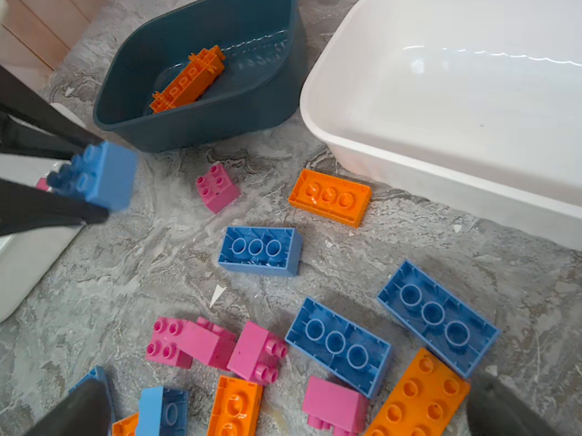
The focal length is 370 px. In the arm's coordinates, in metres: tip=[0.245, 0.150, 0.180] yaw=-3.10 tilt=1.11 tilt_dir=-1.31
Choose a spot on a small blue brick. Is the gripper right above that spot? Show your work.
Small blue brick: at (337, 343)
Going straight down, the gripper lands at: (389, 426)
Gap right in the image ≈ -0.025 m
Gap up in the image ≈ 0.044 m
Image right, in the arm's axes = (cos(yaw), sin(yaw)) = (cos(-3.10), sin(-3.10)) = (-0.999, -0.042)
Image up, in the arm's axes = (-sin(yaw), cos(yaw)) = (0.042, -0.999)
Move = gap right · image right + gap up · image up = -0.025 · (-0.999, -0.042) + 0.044 · (0.042, -0.999) = (0.027, -0.043) m
Target = tip + move = (0.245, 0.150) + (0.027, -0.043) = (0.272, 0.107) m
Length of the move = √(0.027² + (-0.043)²) = 0.051 m
Lined up (within 0.02 m)? 0.051 ≥ 0.02, so no
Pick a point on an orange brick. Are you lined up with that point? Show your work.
Orange brick: at (407, 428)
Going straight down, the gripper lands at: (389, 426)
Gap right in the image ≈ 0.010 m
Gap up in the image ≈ -0.001 m
Image right, in the arm's axes = (cos(yaw), sin(yaw)) = (cos(-3.10), sin(-3.10)) = (-0.999, -0.042)
Image up, in the arm's axes = (-sin(yaw), cos(yaw)) = (0.042, -0.999)
Move = gap right · image right + gap up · image up = 0.010 · (-0.999, -0.042) + (-0.001) · (0.042, -0.999) = (-0.010, 0.001) m
Target = tip + move = (0.245, 0.150) + (-0.010, 0.001) = (0.235, 0.151) m
Length of the move = √((-0.010)² + 0.001²) = 0.010 m
Lined up (within 0.02 m)? 0.010 < 0.02, so yes
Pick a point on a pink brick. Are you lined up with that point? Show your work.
Pink brick: at (333, 405)
Going straight down, the gripper lands at: (389, 426)
Gap right in the image ≈ -0.026 m
Gap up in the image ≈ 0.010 m
Image right, in the arm's axes = (cos(yaw), sin(yaw)) = (cos(-3.10), sin(-3.10)) = (-0.999, -0.042)
Image up, in the arm's axes = (-sin(yaw), cos(yaw)) = (0.042, -0.999)
Move = gap right · image right + gap up · image up = -0.026 · (-0.999, -0.042) + 0.010 · (0.042, -0.999) = (0.026, -0.009) m
Target = tip + move = (0.245, 0.150) + (0.026, -0.009) = (0.271, 0.141) m
Length of the move = √(0.026² + (-0.009)²) = 0.028 m
Lined up (within 0.02 m)? 0.028 ≥ 0.02, so no
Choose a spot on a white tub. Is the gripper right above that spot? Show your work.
White tub: at (561, 102)
Going straight down, the gripper lands at: (389, 426)
Gap right in the image ≈ 0.157 m
Gap up in the image ≈ 0.186 m
Image right, in the arm's axes = (cos(yaw), sin(yaw)) = (cos(-3.10), sin(-3.10)) = (-0.999, -0.042)
Image up, in the arm's axes = (-sin(yaw), cos(yaw)) = (0.042, -0.999)
Move = gap right · image right + gap up · image up = 0.157 · (-0.999, -0.042) + 0.186 · (0.042, -0.999) = (-0.149, -0.192) m
Target = tip + move = (0.245, 0.150) + (-0.149, -0.192) = (0.096, -0.042) m
Length of the move = √((-0.149)² + (-0.192)²) = 0.243 m
Lined up (within 0.02 m)? 0.243 ≥ 0.02, so no
